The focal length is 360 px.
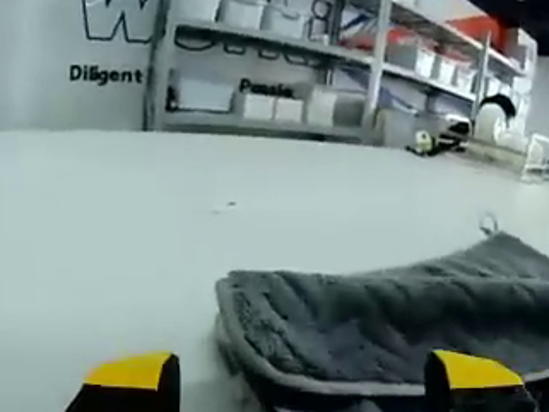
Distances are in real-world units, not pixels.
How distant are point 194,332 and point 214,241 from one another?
0.423ft

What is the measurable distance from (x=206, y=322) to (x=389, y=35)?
3.70 meters

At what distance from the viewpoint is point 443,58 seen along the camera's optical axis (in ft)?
9.40

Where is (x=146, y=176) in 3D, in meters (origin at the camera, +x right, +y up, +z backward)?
(-0.181, 0.040, -0.489)

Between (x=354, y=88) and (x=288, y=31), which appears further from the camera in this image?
(x=354, y=88)

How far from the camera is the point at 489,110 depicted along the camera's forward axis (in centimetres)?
119.0

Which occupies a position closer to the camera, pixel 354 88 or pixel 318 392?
pixel 318 392

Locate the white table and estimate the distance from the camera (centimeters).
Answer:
[2,235], 25.1 centimeters

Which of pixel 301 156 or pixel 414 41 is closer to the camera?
pixel 301 156

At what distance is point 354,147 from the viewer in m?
1.16

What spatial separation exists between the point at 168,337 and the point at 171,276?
0.225 ft

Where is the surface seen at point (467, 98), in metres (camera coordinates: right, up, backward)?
(1.949, 1.096, -3.192)

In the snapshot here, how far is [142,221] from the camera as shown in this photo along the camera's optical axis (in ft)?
1.10

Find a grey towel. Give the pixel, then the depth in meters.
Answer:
[481, 329], 0.157 meters

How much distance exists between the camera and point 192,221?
356 millimetres

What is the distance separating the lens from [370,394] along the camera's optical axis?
0.12 meters

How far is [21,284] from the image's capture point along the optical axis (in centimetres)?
19.7

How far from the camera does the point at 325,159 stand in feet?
2.71

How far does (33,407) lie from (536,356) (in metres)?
0.25
